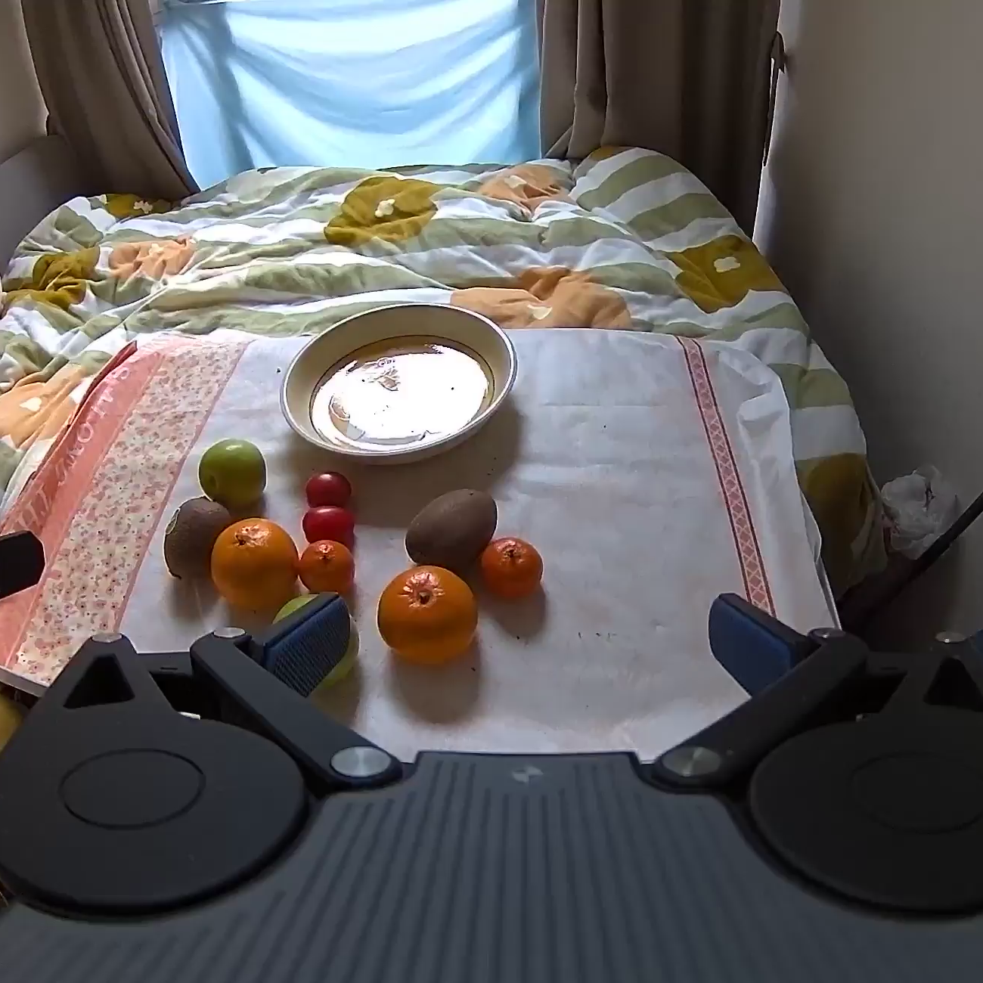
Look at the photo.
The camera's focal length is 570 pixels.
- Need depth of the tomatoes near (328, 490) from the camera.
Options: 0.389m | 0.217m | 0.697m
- 0.389m
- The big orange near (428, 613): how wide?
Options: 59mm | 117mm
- 59mm
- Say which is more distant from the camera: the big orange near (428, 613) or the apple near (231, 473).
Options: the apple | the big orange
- the apple
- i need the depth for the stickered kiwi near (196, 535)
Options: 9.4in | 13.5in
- 13.5in
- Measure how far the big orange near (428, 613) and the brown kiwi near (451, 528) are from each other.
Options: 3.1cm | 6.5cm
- 6.5cm
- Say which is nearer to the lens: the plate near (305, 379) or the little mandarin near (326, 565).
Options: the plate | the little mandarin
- the little mandarin
